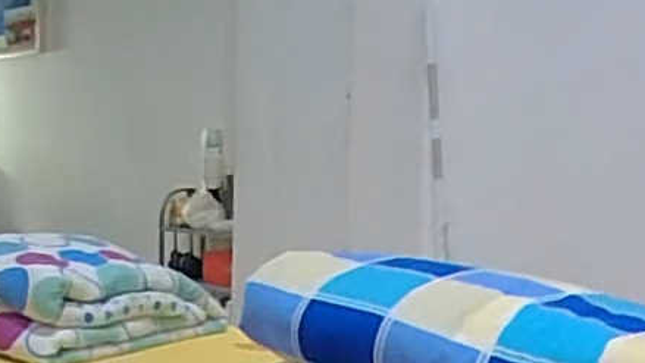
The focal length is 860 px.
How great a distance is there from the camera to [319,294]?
1.018m

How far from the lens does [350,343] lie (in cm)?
99.4

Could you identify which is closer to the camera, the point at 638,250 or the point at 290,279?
the point at 290,279

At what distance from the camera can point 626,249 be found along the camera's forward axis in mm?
2352

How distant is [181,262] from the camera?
2921mm

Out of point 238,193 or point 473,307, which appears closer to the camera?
point 473,307

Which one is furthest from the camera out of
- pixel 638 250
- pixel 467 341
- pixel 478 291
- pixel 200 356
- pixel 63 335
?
pixel 638 250

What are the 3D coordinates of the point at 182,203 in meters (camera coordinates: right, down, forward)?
(-0.465, 0.073, 2.844)

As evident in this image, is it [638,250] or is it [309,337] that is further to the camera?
[638,250]

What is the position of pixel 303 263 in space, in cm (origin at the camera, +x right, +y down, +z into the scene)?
(-2.5, 10.7, 111.0)

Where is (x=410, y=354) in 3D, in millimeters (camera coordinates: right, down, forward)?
(94, 186, 918)

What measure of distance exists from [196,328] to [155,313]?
0.101 m

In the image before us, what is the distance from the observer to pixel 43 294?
54.53 inches

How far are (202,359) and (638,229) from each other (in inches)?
52.54

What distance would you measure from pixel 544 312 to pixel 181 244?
2.078 m

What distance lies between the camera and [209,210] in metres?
2.823

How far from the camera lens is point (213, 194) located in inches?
112.54

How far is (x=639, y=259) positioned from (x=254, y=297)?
1592 millimetres

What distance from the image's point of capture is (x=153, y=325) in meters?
1.535

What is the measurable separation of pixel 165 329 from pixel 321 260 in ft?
1.769

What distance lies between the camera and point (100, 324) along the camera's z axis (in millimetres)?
1445

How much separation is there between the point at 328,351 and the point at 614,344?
331mm

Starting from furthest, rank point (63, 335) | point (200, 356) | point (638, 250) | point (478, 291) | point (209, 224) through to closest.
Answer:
point (209, 224) > point (638, 250) > point (200, 356) > point (63, 335) > point (478, 291)
